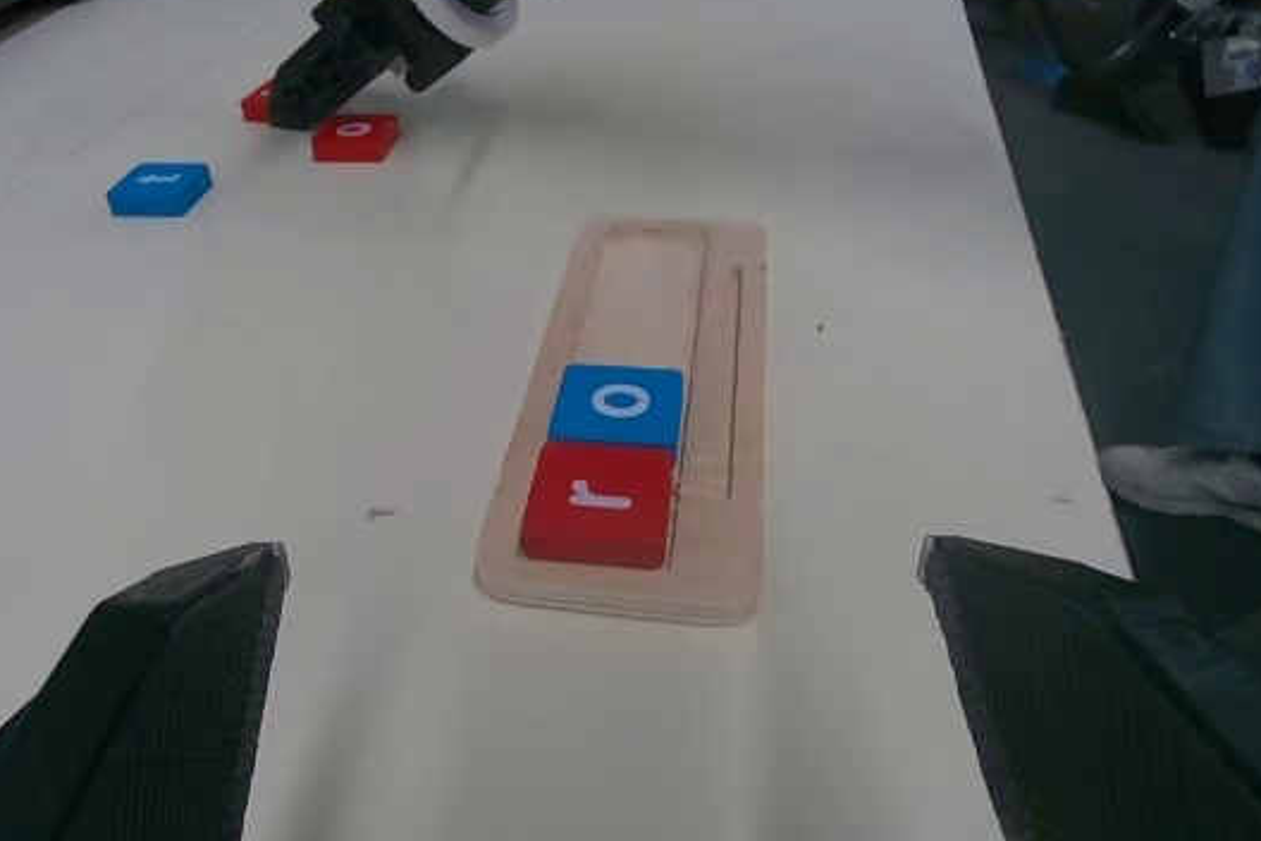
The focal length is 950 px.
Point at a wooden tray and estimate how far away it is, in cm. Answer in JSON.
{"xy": [657, 290], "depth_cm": 32.6}
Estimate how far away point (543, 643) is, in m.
0.218
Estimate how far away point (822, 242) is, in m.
0.349
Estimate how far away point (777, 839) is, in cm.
17.7
